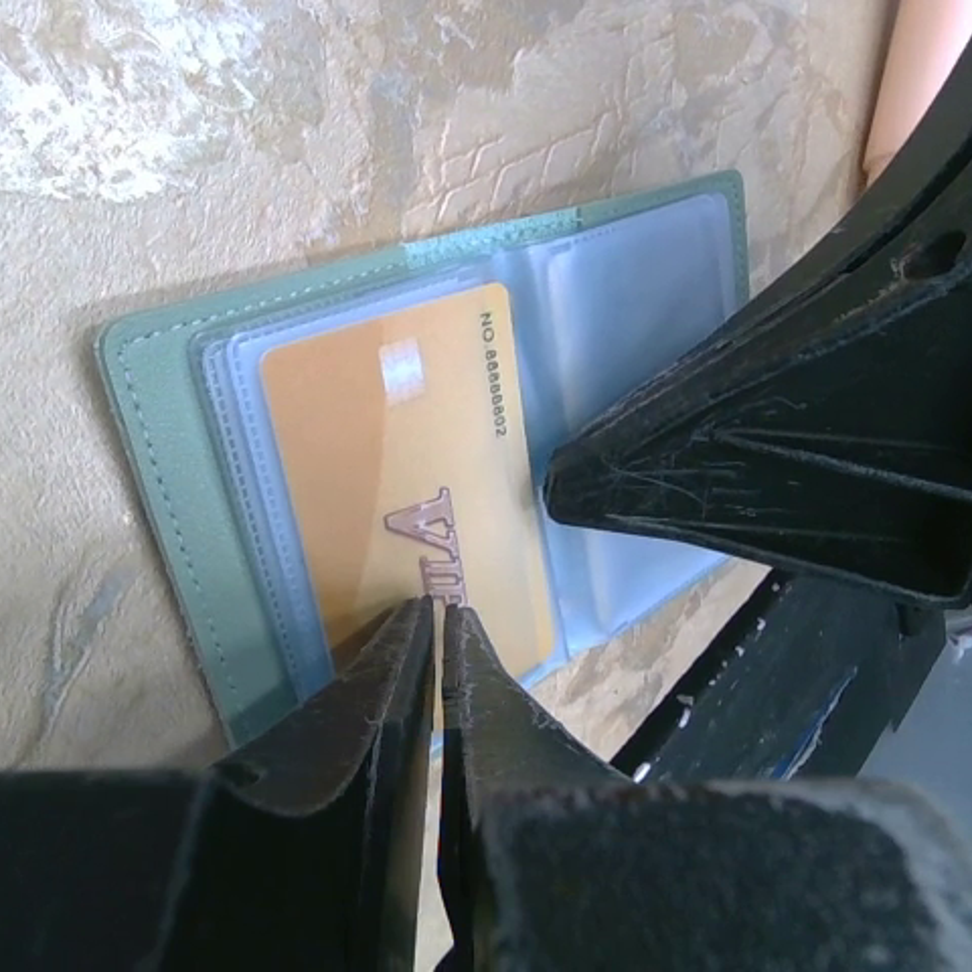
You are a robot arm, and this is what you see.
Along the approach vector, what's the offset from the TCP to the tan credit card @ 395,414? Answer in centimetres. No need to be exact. 3 cm
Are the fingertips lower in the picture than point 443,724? no
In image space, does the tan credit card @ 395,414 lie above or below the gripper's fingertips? above
